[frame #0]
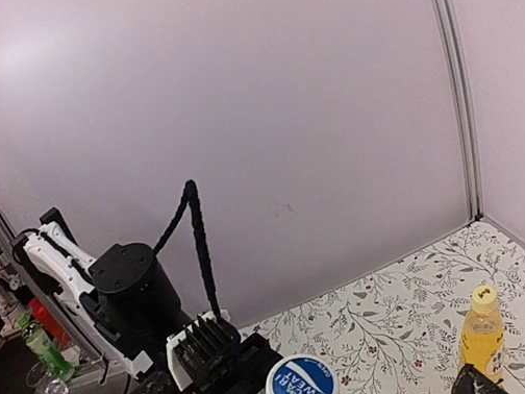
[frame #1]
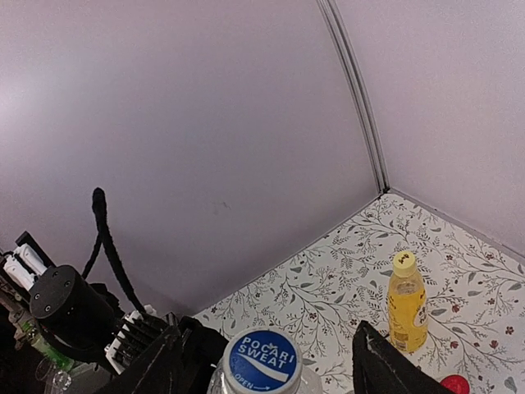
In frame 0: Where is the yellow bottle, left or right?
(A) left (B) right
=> (B) right
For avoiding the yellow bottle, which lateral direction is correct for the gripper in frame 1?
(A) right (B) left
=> (B) left
